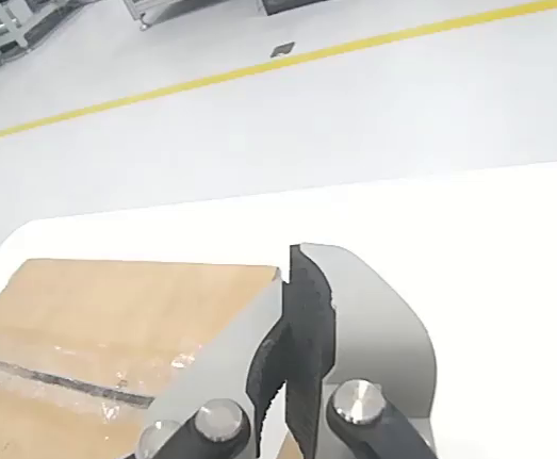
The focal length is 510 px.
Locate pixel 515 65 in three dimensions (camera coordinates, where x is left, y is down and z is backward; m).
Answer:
(-0.691, -0.484, -1.518)

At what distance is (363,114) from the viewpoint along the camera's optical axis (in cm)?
164.6

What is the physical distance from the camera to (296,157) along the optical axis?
162.9cm

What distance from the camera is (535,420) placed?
31.5cm

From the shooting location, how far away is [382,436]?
0.253 ft

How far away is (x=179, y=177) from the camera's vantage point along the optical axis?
1.82m

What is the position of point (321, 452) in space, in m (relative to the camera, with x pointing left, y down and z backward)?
(-0.007, 0.039, -0.085)

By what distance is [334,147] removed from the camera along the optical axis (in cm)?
158.9

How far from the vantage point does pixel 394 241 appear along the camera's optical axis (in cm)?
46.3

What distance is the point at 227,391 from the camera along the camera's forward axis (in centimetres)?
9.1

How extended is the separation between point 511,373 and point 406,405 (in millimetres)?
290

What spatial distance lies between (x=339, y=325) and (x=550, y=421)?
0.941ft

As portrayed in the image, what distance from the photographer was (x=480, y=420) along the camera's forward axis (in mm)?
327

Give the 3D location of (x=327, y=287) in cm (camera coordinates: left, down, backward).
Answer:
(-0.9, 1.2, -10.6)
